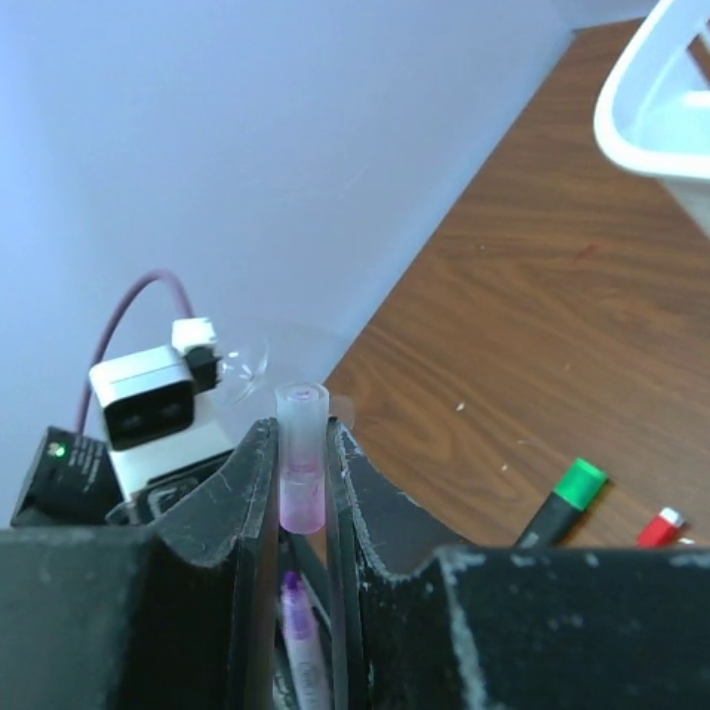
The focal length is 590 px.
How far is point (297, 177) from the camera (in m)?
0.699
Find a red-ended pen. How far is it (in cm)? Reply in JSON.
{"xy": [660, 532], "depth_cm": 37.8}
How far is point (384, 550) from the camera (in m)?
0.072
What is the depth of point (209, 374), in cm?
27.1
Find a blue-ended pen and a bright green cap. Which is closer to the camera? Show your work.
Blue-ended pen: pixel (301, 635), depth: about 22.3 cm
Bright green cap: pixel (584, 479), depth: about 42.8 cm
Comparison: 22.3 < 42.8
Answer: blue-ended pen
